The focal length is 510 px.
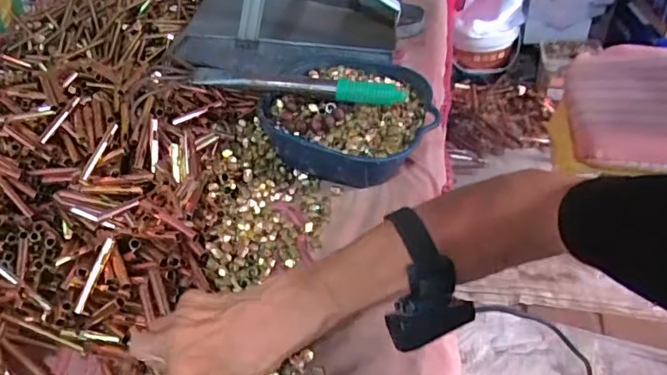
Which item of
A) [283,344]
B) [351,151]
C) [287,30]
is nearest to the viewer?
[283,344]

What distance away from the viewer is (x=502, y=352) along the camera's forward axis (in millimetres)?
1027

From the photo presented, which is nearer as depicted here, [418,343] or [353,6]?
[418,343]

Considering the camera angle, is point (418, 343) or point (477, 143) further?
point (477, 143)

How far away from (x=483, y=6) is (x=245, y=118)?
4.351ft

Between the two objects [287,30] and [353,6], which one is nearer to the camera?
[287,30]

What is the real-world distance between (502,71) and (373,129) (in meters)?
1.163

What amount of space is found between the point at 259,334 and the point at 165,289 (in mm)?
164

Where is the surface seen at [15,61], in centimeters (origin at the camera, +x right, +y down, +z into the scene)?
(-66.0, -26.0, 96.1)

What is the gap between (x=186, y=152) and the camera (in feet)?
2.117

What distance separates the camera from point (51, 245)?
56.6 centimetres

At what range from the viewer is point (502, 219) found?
0.419 meters

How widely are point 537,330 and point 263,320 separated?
31.55 inches

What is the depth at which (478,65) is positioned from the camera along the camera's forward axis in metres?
1.671

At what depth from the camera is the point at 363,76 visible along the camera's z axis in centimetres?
75.1

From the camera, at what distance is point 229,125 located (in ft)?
2.502

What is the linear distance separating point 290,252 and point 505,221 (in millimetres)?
266

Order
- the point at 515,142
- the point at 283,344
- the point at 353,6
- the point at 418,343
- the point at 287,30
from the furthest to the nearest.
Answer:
the point at 515,142
the point at 353,6
the point at 287,30
the point at 418,343
the point at 283,344

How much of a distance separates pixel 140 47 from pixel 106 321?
22.94 inches

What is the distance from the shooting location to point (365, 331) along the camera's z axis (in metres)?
0.498

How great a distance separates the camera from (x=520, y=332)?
1056 millimetres

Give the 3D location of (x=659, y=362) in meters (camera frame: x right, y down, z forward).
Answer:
(0.572, 0.310, 1.034)

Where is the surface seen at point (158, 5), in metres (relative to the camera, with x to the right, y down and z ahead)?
(-0.371, -0.388, 1.020)
